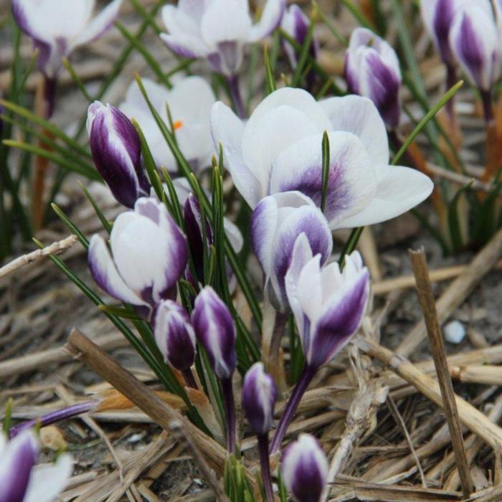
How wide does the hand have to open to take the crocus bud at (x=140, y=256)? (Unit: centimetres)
2.7

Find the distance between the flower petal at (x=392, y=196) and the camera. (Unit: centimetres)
36.3

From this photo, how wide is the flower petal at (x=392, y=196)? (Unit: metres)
0.015

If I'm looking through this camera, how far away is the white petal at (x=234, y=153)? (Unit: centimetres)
36.6

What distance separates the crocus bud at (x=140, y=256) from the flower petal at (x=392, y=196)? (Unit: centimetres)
8.0

